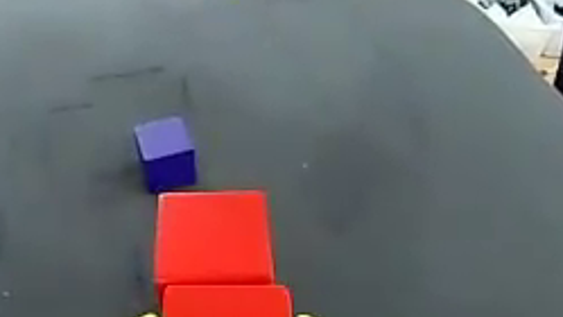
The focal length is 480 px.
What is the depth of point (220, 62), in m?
0.39
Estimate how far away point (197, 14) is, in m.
0.44
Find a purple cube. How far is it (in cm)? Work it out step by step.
Location: (166, 148)
Opposite edges: (140, 160), (193, 148)
Span in the image = √((193 - 140)² + (160 - 148)²) = 54 px
Real span ≈ 3.1 cm
Depth = focal length × real span / span in the image = 480 × 3.1 / 54 = 27.6 cm
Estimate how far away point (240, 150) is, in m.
0.32
